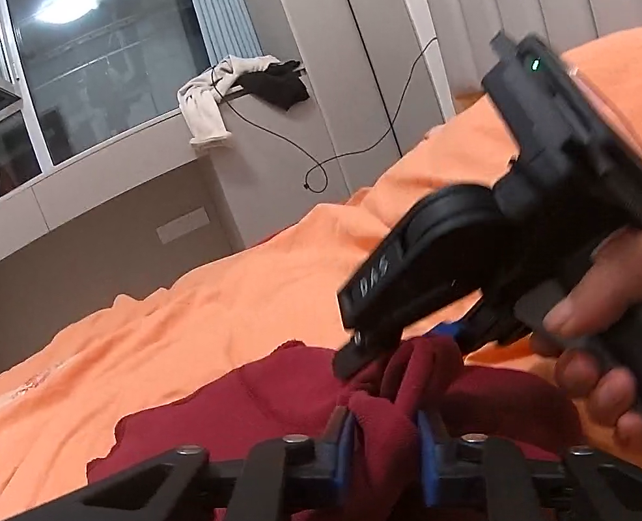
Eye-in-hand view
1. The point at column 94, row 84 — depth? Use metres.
roughly 2.303 m
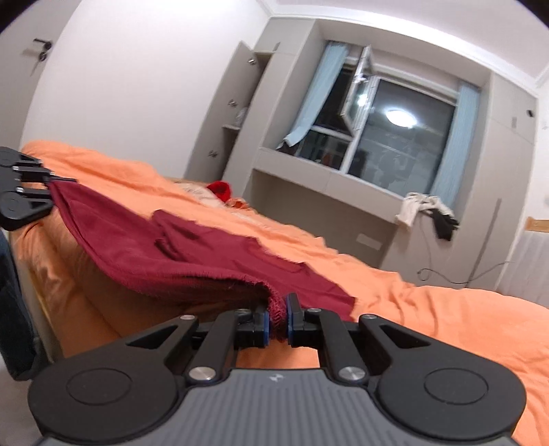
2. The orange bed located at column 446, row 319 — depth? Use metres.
roughly 0.475 m
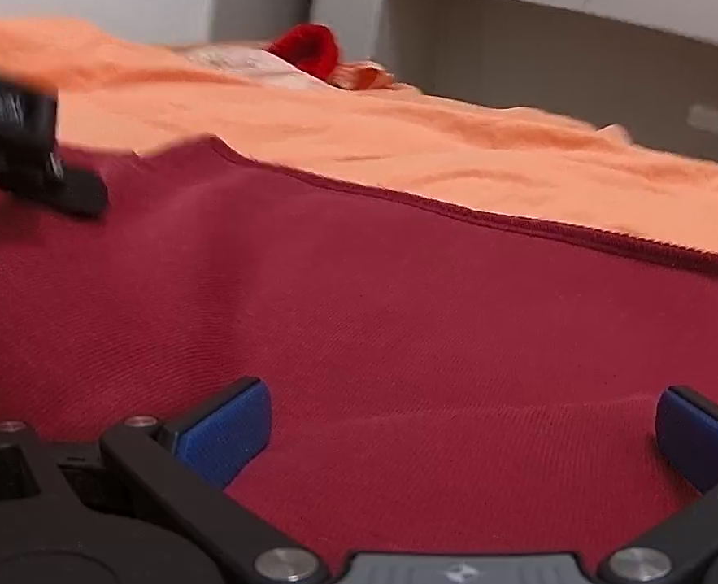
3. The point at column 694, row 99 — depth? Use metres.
roughly 1.857 m
